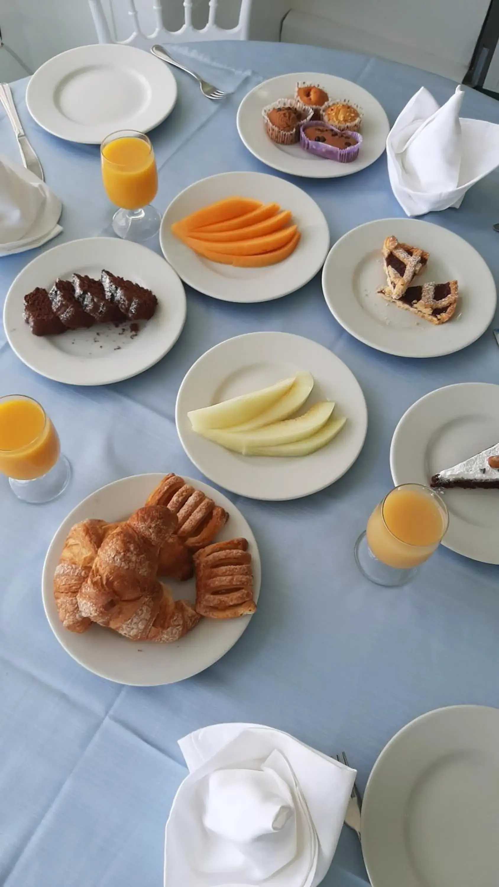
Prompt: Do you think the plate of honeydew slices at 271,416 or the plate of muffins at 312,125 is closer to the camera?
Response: the plate of honeydew slices

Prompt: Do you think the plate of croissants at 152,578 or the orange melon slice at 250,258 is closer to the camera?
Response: the plate of croissants

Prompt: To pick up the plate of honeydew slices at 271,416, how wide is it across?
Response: 209 mm

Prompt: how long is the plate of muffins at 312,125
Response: 209 mm

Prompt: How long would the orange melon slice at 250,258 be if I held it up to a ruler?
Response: 122 mm

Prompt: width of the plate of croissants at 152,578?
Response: 212 mm

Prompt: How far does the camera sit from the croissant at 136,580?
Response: 774 mm

